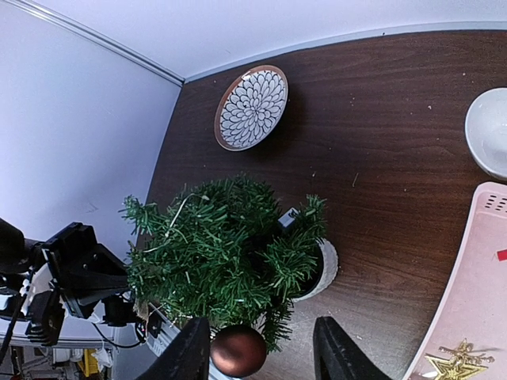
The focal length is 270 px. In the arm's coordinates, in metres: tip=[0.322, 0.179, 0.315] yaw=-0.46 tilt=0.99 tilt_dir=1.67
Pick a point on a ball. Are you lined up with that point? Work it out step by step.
Ball: at (238, 347)
Going straight down, the gripper lands at: (402, 290)
Offset right in the image ≈ -0.087 m
Offset up in the image ≈ -0.032 m
Image right, in the arm's axes = (cos(yaw), sin(yaw)) = (cos(-0.46), sin(-0.46)) = (0.896, -0.444)
Image up, in the arm's axes = (-sin(yaw), cos(yaw)) = (0.444, 0.896)
Move = offset right × image right + offset up × image up = -0.087 × (0.896, -0.444) + (-0.032) × (0.444, 0.896) = (-0.092, 0.010) m
New position = tip + move = (0.322, 0.179) + (-0.092, 0.010) = (0.230, 0.189) m
Distance to move = √((-0.092)² + 0.010²) = 0.093 m
Lined up (within 0.02 m)? 0.093 ≥ 0.02, so no
